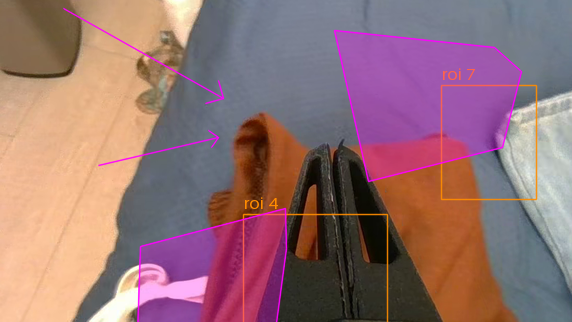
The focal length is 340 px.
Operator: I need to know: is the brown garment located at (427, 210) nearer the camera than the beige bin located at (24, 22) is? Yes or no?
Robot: Yes
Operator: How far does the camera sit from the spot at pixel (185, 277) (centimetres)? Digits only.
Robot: 24.9
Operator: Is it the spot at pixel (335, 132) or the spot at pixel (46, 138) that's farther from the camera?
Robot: spot at pixel (46, 138)
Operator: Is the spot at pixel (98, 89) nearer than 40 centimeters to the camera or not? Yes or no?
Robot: No
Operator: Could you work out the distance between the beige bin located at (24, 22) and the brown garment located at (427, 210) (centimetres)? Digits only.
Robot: 94.1
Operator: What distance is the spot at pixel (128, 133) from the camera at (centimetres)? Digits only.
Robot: 90.7
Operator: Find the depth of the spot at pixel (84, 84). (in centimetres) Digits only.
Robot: 93.7
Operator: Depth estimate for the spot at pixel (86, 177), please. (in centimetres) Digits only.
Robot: 85.2
